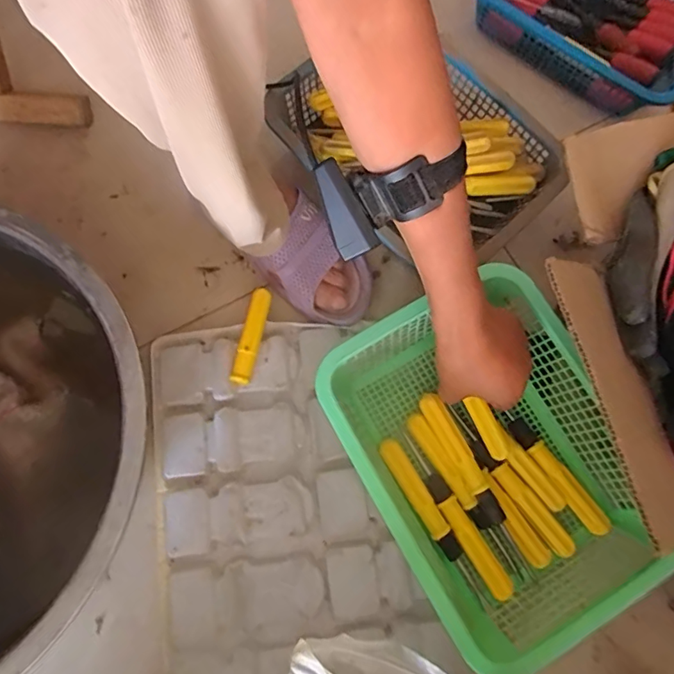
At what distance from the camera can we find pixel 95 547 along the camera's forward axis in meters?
0.33

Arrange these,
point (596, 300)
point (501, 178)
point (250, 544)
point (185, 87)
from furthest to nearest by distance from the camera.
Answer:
1. point (501, 178)
2. point (250, 544)
3. point (596, 300)
4. point (185, 87)

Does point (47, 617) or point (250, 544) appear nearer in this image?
point (47, 617)

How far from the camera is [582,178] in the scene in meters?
0.47

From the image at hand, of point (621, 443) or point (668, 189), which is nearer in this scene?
point (621, 443)

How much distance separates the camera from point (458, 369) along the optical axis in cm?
39.1

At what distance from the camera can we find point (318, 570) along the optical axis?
0.46 metres

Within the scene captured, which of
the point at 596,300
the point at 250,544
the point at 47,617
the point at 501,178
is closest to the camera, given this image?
the point at 47,617

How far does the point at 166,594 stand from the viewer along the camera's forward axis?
0.45m

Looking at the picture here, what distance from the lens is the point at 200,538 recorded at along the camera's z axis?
0.45 meters

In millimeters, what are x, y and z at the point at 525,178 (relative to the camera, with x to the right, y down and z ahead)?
(197, -166, 517)

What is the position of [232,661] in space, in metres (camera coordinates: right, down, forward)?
(-0.090, 0.280, 0.433)

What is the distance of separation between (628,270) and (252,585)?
0.42m

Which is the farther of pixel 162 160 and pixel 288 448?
pixel 162 160

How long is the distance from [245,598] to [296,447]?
13.9cm

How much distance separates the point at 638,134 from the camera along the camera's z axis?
1.514 ft

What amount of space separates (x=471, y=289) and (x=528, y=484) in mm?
215

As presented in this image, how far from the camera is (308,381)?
0.49 metres

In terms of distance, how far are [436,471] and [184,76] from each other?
381 mm

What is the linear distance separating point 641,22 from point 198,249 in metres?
0.62

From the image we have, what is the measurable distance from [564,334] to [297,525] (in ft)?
0.95

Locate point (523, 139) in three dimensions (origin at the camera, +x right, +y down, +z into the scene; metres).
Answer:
(0.205, -0.217, 0.543)

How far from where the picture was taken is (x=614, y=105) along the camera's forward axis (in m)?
0.60
